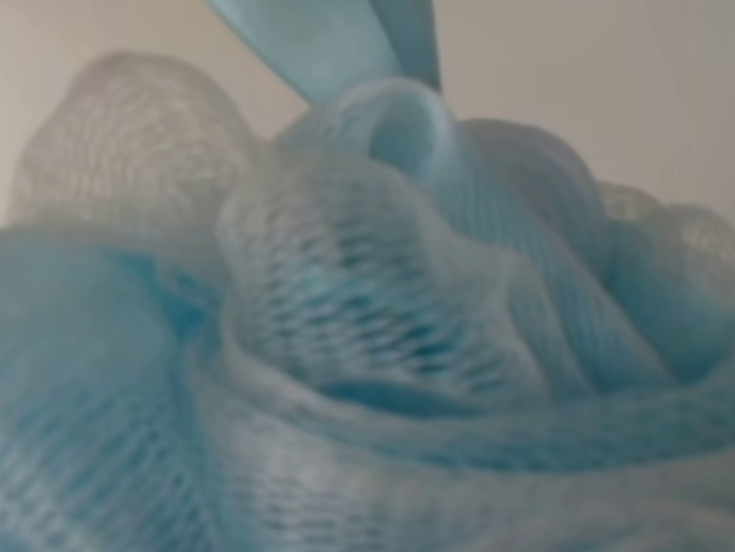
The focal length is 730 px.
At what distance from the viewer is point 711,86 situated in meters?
0.249

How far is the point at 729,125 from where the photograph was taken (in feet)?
0.826

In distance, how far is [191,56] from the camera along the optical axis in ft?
0.867

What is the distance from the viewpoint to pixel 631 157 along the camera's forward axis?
0.259m

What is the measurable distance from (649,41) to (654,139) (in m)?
0.032

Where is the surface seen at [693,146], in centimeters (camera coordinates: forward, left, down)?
(25.5, -11.2, -4.4)

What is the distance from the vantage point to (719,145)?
25.4cm

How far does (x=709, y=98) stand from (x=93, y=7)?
0.214 metres

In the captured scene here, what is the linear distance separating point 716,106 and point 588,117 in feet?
0.137

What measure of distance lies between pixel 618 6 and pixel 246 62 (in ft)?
0.418

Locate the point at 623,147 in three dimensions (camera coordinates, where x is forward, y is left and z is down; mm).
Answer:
(258, -89, -45)

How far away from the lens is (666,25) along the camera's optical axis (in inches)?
9.63

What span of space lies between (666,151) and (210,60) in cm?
16.3

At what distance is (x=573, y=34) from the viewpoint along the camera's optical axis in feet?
0.811

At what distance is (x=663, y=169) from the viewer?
0.259 meters

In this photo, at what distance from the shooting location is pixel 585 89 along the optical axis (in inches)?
9.92

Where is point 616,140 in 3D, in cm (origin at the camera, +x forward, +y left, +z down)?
(25.7, -8.6, -4.7)
